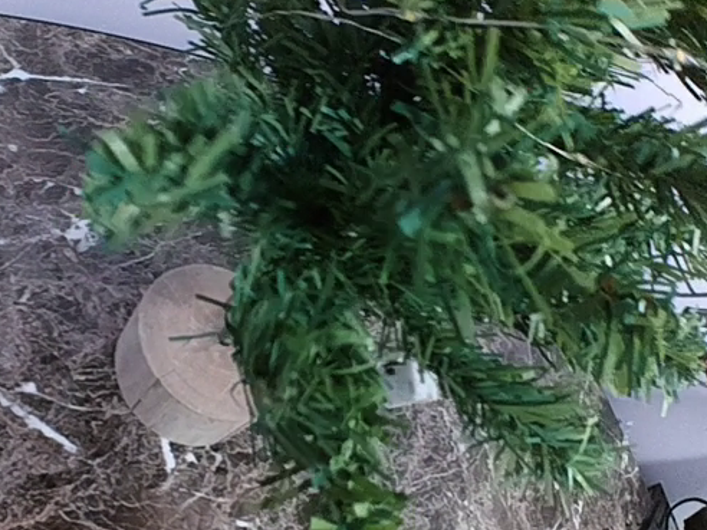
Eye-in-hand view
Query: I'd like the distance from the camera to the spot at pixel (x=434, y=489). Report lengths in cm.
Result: 36.1 cm.
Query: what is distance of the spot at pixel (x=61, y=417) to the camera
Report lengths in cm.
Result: 21.8 cm.
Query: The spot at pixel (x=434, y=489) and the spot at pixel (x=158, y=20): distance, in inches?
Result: 20.7 in.
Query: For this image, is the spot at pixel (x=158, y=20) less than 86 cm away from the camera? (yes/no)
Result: Yes.
